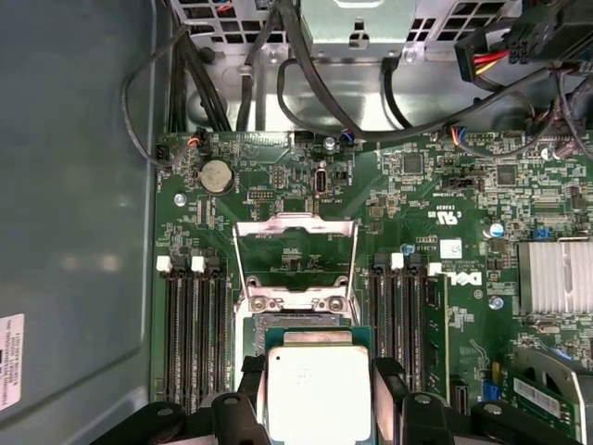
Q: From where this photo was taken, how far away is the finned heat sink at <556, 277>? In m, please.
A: about 0.211 m
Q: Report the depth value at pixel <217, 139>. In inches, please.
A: about 9.3 in
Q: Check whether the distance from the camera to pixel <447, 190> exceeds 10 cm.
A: yes
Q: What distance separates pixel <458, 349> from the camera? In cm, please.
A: about 22.0 cm
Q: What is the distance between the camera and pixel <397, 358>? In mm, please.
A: about 219 mm
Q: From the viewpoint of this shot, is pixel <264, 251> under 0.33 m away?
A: yes
